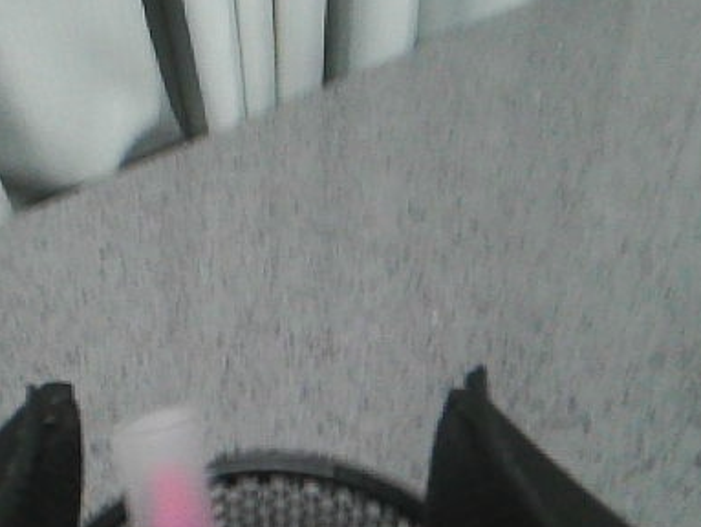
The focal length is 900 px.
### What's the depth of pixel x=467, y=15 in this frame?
560 millimetres

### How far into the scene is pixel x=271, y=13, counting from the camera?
430 millimetres

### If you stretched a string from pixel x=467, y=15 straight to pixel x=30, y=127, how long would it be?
286 millimetres

